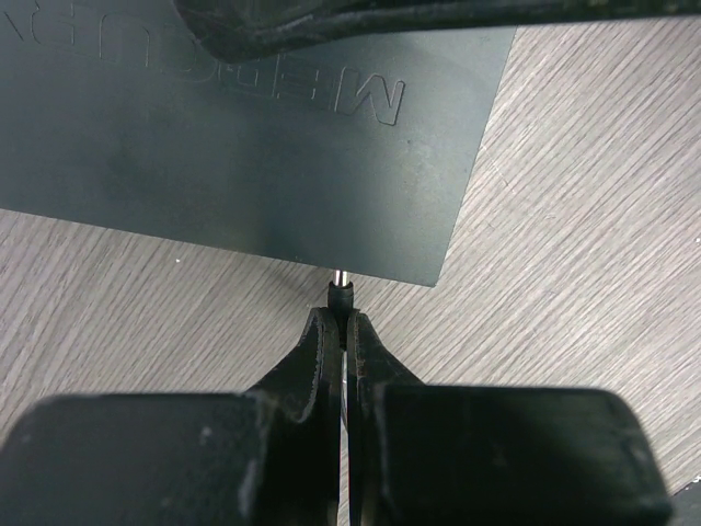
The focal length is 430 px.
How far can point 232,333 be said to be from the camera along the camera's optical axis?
16.3 centimetres

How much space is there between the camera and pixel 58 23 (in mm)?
100

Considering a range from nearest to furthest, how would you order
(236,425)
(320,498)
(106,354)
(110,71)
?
1. (236,425)
2. (320,498)
3. (110,71)
4. (106,354)

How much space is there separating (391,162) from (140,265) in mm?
96

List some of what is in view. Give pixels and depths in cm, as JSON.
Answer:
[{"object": "small black barrel plug", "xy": [343, 296], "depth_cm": 13.4}, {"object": "dark grey switch", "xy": [251, 143], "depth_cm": 11.3}]

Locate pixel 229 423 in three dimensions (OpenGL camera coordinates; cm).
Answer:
(-0.9, -1.2, -3.2)

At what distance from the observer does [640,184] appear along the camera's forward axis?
149 mm

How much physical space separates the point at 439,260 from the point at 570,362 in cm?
9.0

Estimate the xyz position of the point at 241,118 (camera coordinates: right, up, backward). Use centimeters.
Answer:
(-2.8, 3.8, -11.1)

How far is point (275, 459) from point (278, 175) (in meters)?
0.091

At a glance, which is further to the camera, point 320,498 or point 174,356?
point 174,356

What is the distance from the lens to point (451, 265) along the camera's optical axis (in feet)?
0.515

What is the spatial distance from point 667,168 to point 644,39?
4.4cm

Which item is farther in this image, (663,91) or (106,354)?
(106,354)

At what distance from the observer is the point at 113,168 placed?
113 mm

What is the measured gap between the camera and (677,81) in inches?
5.37

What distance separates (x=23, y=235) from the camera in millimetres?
144

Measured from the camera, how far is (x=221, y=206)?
0.119m
